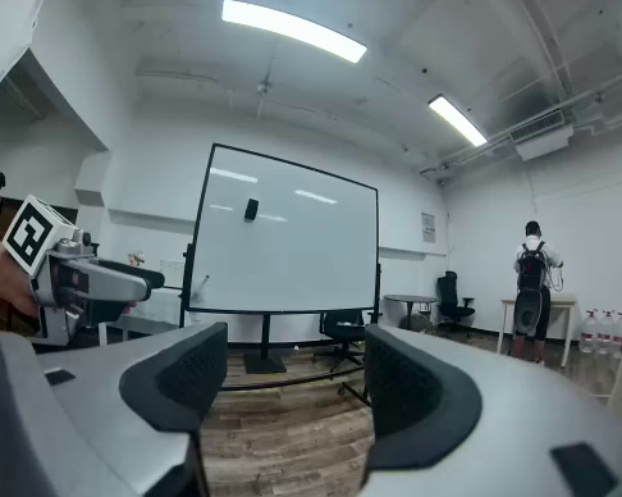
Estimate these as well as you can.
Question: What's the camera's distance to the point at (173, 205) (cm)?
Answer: 186.7 centimetres

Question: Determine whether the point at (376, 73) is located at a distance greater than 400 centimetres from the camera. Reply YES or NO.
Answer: NO

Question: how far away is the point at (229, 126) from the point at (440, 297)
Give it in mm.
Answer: 4831 millimetres

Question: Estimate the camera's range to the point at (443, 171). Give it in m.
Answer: 3.417 metres

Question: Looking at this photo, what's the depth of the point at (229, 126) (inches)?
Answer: 84.8 inches

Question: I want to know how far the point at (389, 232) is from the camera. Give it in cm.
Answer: 308.5 centimetres

